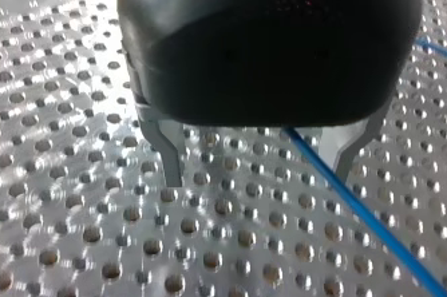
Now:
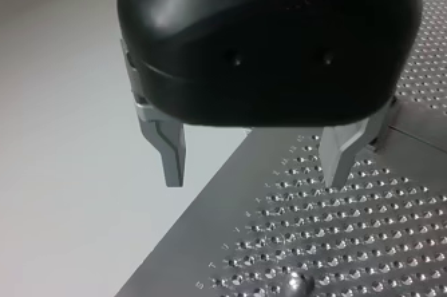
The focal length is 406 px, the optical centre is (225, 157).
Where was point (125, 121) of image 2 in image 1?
out of view
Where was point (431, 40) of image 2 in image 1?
out of view
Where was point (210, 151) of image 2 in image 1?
out of view
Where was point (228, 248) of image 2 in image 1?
out of view
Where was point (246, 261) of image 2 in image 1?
out of view
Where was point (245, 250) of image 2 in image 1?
out of view
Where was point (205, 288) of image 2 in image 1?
out of view
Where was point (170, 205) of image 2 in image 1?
out of view
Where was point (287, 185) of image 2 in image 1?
out of view
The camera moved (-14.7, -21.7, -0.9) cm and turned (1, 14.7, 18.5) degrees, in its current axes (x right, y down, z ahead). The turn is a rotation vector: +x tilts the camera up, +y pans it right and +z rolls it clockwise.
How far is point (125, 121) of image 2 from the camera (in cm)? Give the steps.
In image 1: out of view, so can't triangulate
Depth: about 44.7 cm
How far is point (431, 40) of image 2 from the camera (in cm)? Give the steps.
In image 1: out of view, so can't triangulate
Depth: about 61.0 cm
